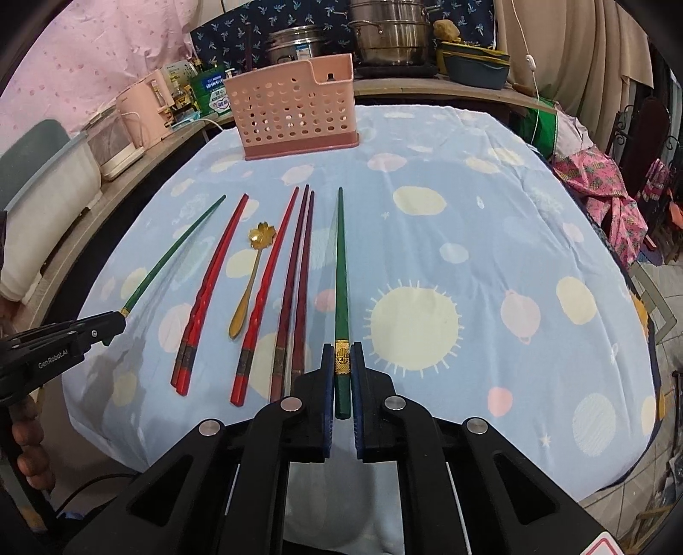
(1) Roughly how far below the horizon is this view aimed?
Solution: ~51°.
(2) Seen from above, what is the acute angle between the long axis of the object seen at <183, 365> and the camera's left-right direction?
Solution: ~82°.
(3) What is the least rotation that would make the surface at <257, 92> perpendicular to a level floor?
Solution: ~1°.
